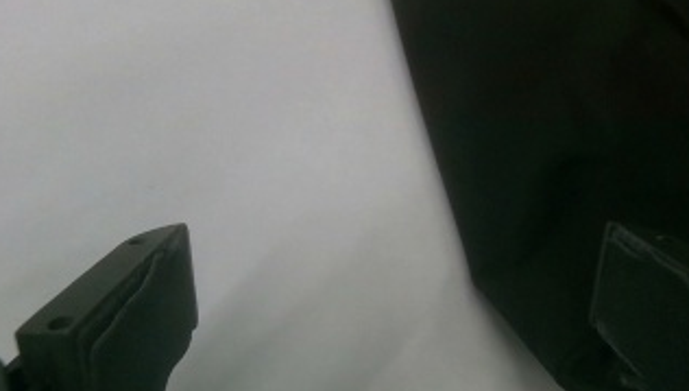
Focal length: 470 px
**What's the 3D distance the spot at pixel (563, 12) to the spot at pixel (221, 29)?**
14.6 cm.

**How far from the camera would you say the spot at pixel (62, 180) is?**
13.3 cm.

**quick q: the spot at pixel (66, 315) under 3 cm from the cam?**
No.

